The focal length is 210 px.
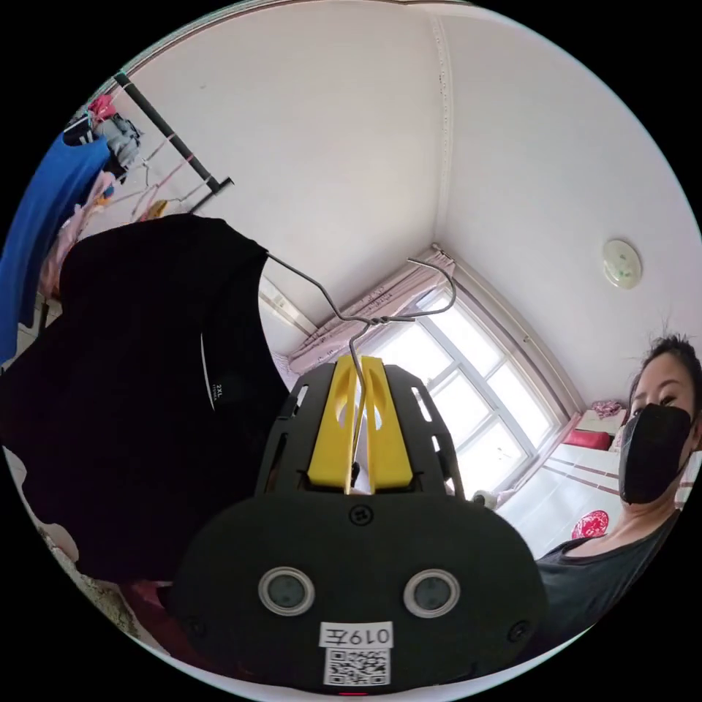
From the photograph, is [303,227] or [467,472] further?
[467,472]

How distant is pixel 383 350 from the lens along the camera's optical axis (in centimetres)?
333.9

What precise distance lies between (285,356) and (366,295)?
5.222 ft

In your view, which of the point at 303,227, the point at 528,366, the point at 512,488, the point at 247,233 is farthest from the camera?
the point at 528,366

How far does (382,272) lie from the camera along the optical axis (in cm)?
307.2

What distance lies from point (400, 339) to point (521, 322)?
2.02 metres

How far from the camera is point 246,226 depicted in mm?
1388

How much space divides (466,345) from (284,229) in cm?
303.2

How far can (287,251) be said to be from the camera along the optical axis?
184.7cm

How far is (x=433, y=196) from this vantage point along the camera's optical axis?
225.8cm

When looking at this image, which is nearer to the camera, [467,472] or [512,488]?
[512,488]

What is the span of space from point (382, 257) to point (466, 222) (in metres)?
1.34

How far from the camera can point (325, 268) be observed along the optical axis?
2336mm

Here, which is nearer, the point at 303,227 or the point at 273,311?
the point at 303,227

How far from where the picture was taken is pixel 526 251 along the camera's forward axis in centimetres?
174.3

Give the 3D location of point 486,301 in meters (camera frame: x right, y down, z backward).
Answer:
(2.100, -0.865, -2.819)

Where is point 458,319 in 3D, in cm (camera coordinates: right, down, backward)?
(174.1, -62.1, -318.1)

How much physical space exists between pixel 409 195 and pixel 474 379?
2.80 meters

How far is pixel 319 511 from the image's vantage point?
47 mm

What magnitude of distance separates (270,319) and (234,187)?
1.43 metres

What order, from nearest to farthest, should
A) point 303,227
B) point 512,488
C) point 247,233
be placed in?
point 247,233 → point 303,227 → point 512,488

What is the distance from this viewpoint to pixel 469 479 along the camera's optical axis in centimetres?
262.8

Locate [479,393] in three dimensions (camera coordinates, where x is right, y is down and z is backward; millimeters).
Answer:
(1999, 601, -2919)
